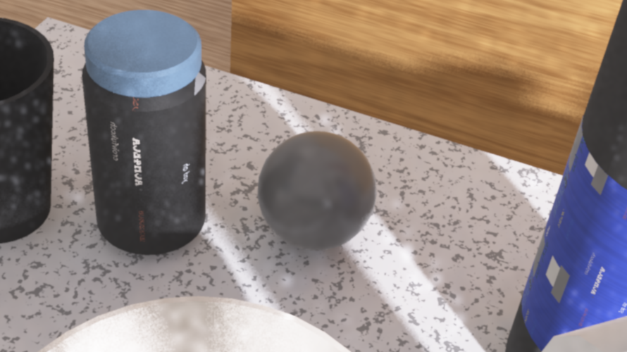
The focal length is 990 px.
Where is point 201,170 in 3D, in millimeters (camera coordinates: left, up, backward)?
(60, 3, -532)

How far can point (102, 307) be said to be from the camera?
1.719 feet

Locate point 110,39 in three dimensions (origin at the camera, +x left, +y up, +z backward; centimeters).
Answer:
(9.9, 6.7, -48.4)

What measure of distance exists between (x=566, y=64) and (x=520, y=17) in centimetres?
6.6

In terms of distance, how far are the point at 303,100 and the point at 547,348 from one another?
0.372m

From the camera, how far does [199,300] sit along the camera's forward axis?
458 millimetres

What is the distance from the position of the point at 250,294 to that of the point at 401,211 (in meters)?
0.113

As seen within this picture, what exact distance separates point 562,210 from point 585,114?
46 mm

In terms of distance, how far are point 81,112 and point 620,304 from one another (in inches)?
14.44

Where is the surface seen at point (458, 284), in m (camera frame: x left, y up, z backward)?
(-0.082, -0.061, -0.555)

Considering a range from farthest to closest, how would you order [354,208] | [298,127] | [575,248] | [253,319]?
[298,127] → [354,208] → [253,319] → [575,248]

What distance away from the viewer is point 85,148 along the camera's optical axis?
614 millimetres

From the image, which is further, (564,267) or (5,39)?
(5,39)

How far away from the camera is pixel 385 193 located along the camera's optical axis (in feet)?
1.986

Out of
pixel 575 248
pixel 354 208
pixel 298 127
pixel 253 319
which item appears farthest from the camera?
pixel 298 127

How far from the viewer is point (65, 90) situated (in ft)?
2.146

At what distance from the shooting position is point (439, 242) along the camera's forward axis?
578 millimetres

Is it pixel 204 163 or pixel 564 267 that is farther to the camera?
pixel 204 163

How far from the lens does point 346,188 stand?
0.524 meters

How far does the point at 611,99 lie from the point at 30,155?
29.4 centimetres

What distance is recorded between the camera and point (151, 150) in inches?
19.44

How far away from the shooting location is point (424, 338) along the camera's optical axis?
52.5 cm

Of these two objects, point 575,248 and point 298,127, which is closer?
point 575,248
